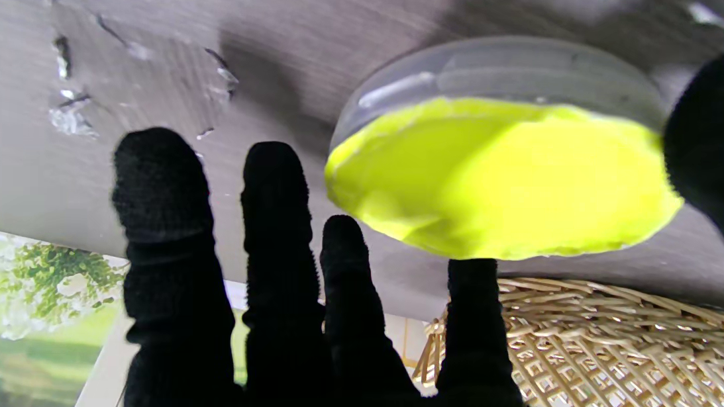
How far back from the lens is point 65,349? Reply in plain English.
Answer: In this image, the depth of point 65,349 is roughly 44.6 cm.
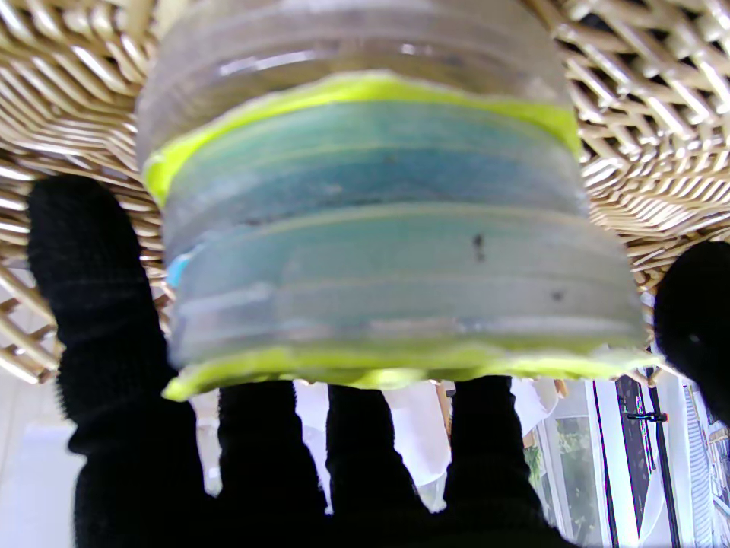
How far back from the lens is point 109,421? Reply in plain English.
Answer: In this image, the depth of point 109,421 is roughly 6.5 cm.
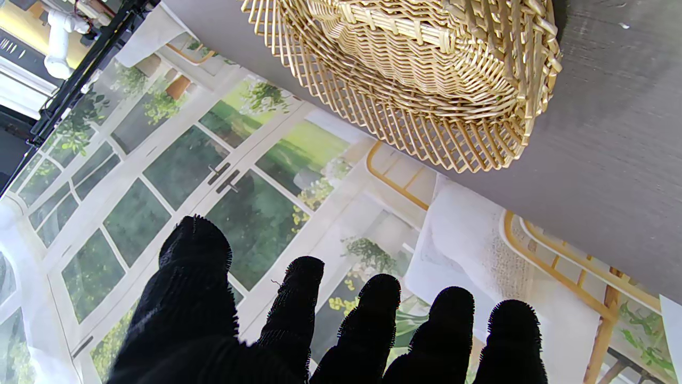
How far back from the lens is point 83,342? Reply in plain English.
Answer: In this image, the depth of point 83,342 is roughly 69.0 cm.
